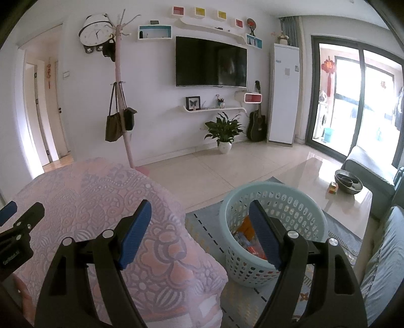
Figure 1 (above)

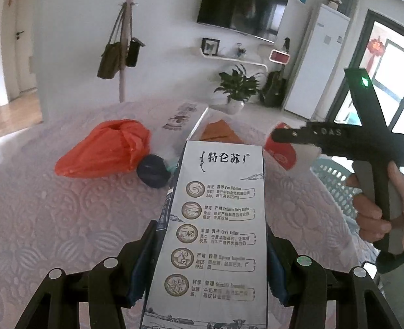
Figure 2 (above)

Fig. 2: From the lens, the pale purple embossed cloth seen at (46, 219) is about 16.0cm away.
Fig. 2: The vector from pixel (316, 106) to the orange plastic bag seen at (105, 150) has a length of 301.2cm.
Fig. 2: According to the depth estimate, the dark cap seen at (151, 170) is 21.0cm from the camera.
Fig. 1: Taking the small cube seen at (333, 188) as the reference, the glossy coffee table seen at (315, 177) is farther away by 16.8cm.
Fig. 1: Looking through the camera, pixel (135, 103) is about 141.4cm away.
